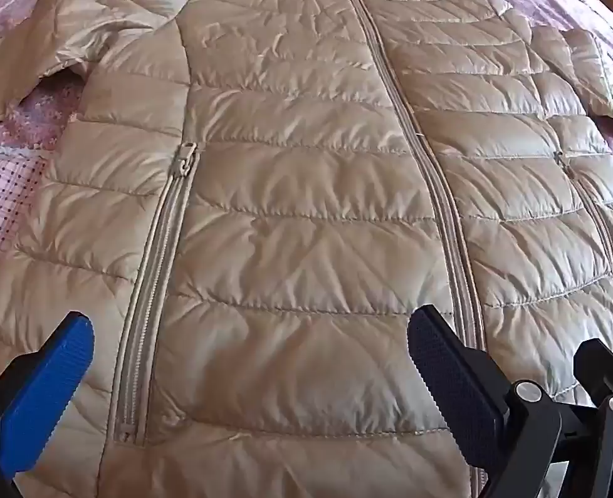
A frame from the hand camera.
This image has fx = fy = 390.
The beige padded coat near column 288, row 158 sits 197mm from the camera.
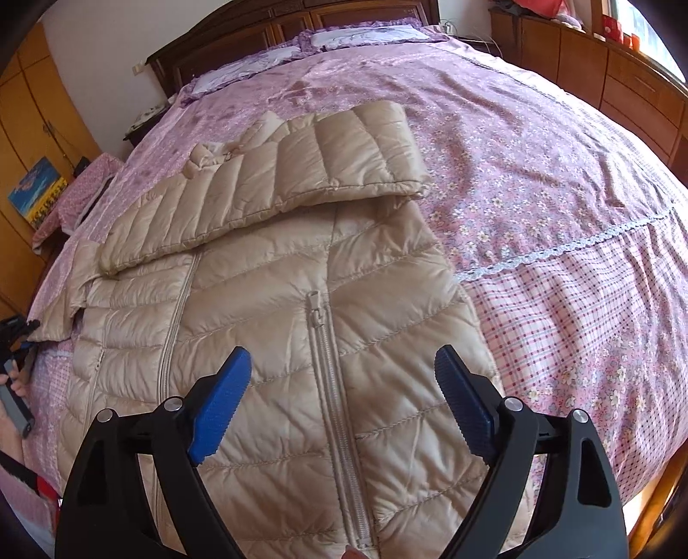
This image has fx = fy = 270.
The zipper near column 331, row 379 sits 135mm from the camera.
